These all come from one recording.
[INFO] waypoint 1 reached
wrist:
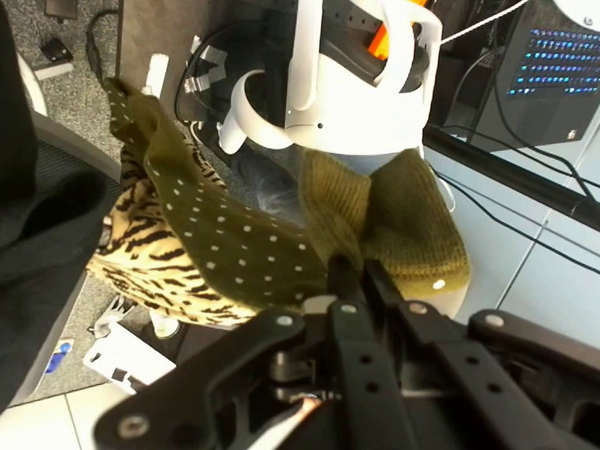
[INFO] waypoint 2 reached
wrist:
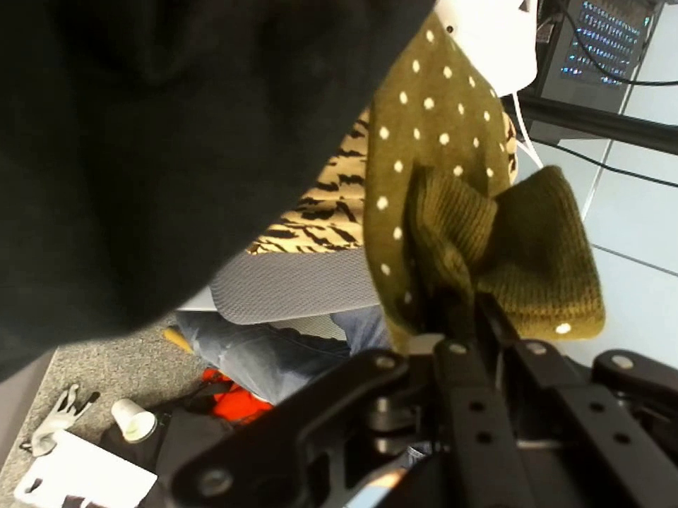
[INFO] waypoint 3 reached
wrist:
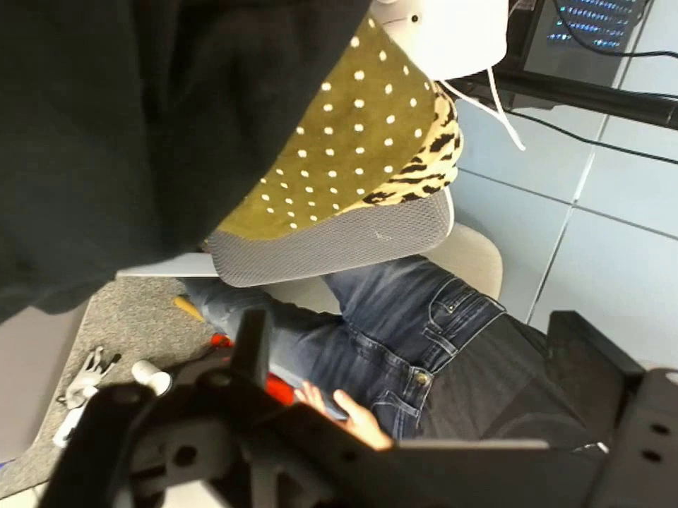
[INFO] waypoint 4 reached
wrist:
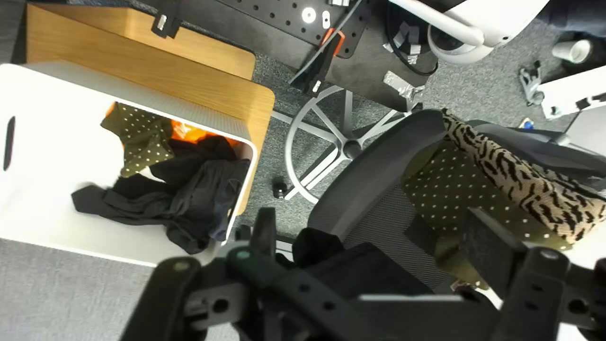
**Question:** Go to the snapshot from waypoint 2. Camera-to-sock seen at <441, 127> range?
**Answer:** 18.5 centimetres

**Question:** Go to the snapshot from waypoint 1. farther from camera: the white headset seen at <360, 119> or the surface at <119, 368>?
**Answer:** the surface at <119, 368>

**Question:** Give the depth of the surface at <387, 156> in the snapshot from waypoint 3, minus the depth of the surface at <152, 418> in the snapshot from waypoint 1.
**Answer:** 17.5 centimetres

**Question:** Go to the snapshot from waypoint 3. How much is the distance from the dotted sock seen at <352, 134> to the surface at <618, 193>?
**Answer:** 118.4 centimetres

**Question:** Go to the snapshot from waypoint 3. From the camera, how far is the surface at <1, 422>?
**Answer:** 62.7 centimetres

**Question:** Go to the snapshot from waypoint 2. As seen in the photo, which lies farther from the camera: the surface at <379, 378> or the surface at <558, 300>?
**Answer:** the surface at <558, 300>

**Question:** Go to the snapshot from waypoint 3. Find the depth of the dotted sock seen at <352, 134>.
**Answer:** 24.9 centimetres

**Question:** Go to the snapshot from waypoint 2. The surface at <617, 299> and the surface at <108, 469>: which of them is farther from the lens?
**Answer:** the surface at <108, 469>

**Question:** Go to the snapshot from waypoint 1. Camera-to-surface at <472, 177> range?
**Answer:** 137.9 centimetres

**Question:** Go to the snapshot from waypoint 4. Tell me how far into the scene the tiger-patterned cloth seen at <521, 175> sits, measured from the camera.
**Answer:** 37.2 centimetres

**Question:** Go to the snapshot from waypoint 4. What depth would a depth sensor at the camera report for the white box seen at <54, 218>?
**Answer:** 64.6 centimetres

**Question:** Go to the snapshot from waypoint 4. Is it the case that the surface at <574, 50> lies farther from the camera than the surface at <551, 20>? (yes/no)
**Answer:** yes

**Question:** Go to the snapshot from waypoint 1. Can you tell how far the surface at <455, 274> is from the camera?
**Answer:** 15.9 centimetres

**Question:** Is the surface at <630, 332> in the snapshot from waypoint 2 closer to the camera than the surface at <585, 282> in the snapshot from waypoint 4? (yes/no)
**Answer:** no

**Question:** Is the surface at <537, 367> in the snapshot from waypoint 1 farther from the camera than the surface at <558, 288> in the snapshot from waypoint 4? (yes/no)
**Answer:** yes

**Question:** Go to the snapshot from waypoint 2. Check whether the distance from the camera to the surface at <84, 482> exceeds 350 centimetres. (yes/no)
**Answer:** no

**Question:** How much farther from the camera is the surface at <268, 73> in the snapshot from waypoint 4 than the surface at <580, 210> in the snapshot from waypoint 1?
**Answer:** 81.3 centimetres

